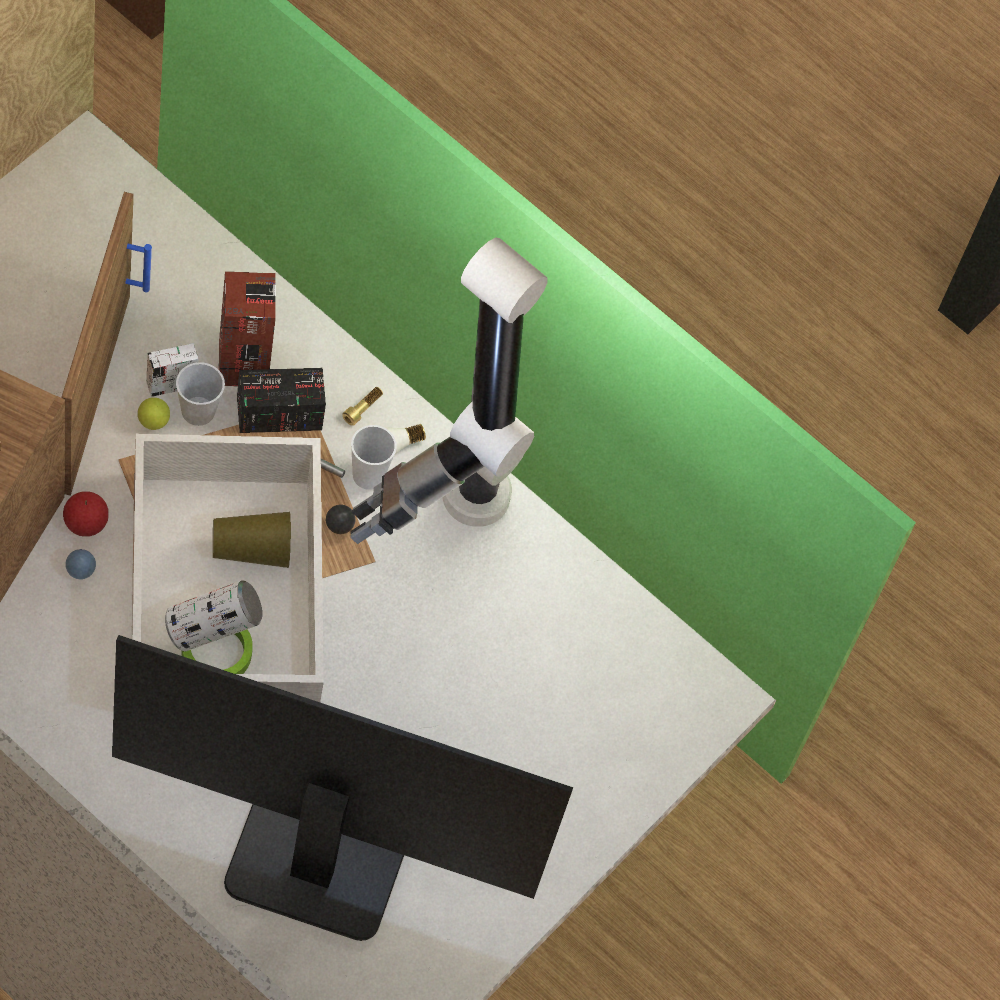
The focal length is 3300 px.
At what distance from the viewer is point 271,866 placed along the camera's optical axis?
4496 mm

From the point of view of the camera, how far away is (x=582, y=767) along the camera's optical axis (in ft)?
15.190

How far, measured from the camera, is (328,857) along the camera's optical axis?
439.6 centimetres

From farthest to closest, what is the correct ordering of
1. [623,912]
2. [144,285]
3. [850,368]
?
[850,368] → [623,912] → [144,285]

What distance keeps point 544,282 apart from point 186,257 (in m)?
0.922

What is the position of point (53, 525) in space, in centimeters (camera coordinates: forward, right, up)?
(470.7, -63.6, -3.6)

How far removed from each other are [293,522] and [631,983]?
0.954 metres

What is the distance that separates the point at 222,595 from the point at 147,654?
46.6cm

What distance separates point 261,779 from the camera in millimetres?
4309

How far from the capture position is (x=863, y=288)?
5.776m

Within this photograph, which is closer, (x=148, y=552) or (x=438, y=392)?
(x=148, y=552)

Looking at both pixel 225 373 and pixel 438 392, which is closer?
pixel 225 373

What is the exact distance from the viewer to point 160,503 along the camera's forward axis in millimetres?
4738

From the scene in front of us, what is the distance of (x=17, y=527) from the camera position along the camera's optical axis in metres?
4.543

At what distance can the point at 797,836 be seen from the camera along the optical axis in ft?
17.313

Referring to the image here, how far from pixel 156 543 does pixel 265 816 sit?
1.462 feet

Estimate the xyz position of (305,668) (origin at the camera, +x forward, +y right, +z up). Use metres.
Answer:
(4.645, -0.273, -0.237)

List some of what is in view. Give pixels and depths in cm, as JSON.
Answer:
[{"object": "cup", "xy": [199, 392], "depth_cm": 481.8}]
